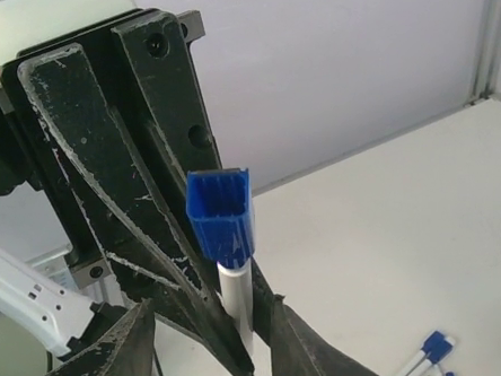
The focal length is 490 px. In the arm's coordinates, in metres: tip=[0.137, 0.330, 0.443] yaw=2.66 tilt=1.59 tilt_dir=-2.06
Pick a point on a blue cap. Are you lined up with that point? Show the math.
Blue cap: at (218, 188)
Where the gripper would land if lowered vertically: (219, 327)
Error right in the image ≈ 0.014 m
Error up in the image ≈ -0.005 m, ignoring height (the point only appears above the landing spot because of the viewpoint)
Image right, in the arm's axes = (cos(yaw), sin(yaw)) = (cos(2.66), sin(2.66)) = (-0.886, 0.463)
Image up, in the arm's axes = (-sin(yaw), cos(yaw)) = (-0.463, -0.886)
Move = error right * image right + error up * image up = 0.014 * (-0.886, 0.463) + (-0.005) * (-0.463, -0.886) = (-0.010, 0.011) m
Goal = tip + move = (0.137, 0.330) + (-0.010, 0.011) = (0.127, 0.341) m
Length of the move = sqrt((-0.010)^2 + 0.011^2) = 0.015 m
Lined up (within 0.02 m)? 0.015 < 0.02, so yes
